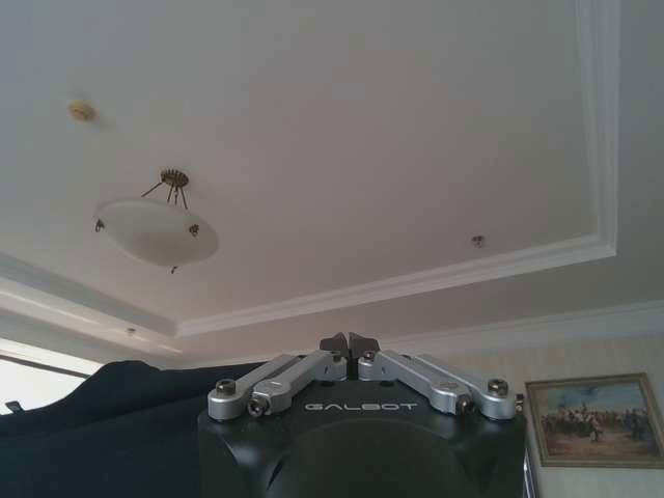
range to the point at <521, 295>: 301 centimeters
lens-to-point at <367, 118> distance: 178 centimeters
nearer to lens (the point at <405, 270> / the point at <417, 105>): The point at <417, 105>
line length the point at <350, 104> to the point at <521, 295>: 210 centimeters
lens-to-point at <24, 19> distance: 145 centimeters
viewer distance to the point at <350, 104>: 172 centimeters
